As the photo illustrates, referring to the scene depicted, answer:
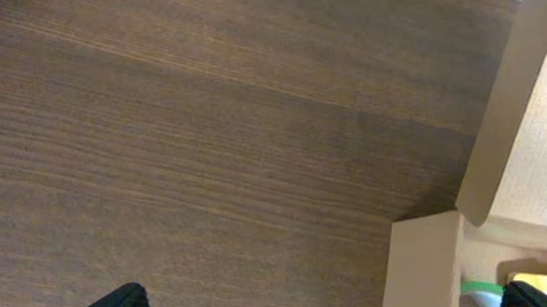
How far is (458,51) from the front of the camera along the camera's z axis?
0.37m

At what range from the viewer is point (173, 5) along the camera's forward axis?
0.35m

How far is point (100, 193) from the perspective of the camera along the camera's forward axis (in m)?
0.31

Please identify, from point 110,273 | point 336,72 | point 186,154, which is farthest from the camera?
point 336,72

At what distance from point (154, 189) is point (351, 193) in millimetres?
143

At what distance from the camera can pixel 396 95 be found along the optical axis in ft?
1.16

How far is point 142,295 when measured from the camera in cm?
9.8

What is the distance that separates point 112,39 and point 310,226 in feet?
0.67

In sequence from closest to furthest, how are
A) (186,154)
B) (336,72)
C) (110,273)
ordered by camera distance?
(110,273) < (186,154) < (336,72)

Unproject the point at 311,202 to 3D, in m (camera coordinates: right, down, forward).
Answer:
(0.029, 0.037, 0.324)

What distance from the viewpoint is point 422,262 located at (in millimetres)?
258

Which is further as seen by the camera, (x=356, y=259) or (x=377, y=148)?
(x=377, y=148)

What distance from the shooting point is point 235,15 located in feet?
1.17

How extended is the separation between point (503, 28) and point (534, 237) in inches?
8.20

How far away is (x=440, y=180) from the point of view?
0.34 metres

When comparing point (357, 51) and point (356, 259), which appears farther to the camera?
point (357, 51)

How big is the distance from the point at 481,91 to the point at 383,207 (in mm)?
142

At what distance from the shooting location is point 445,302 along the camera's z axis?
0.22 metres

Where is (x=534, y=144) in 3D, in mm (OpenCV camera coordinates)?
(140, -5, 215)

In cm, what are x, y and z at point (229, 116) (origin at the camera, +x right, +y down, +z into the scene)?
(-3.2, -2.8, 33.5)

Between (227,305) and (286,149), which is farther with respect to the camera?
(286,149)

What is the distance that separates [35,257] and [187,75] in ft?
0.53

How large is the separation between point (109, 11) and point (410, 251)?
285mm
